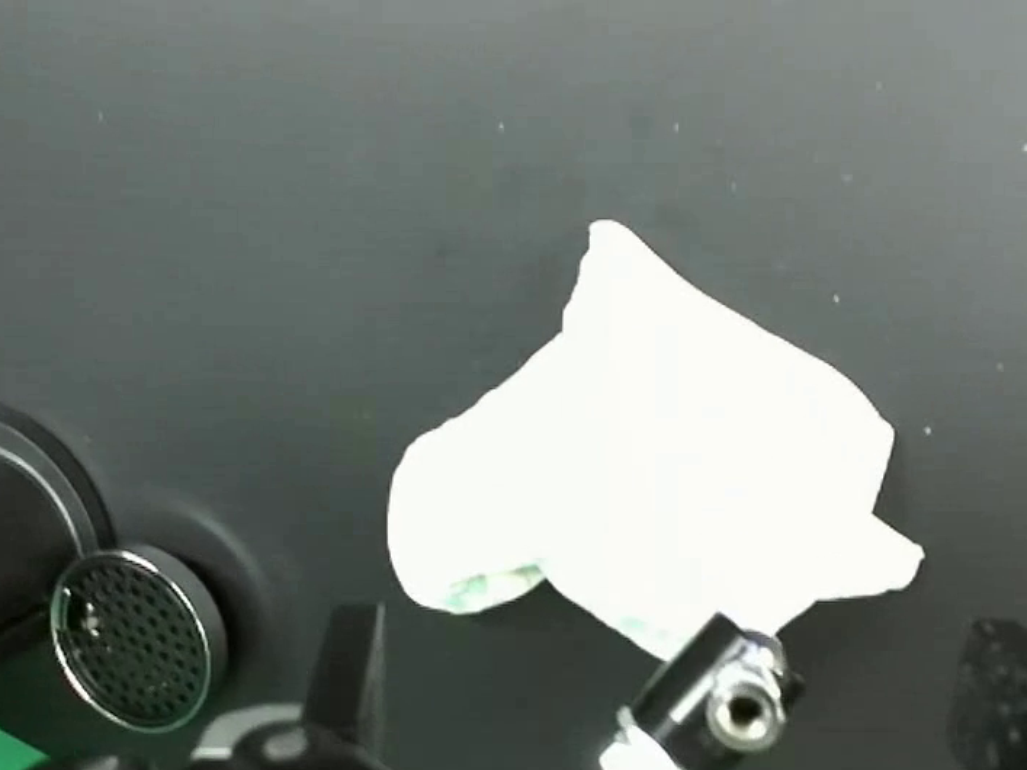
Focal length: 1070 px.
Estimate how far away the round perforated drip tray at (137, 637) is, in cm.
51.5
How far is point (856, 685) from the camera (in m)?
0.419
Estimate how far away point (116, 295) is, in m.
0.483
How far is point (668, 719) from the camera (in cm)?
27.4
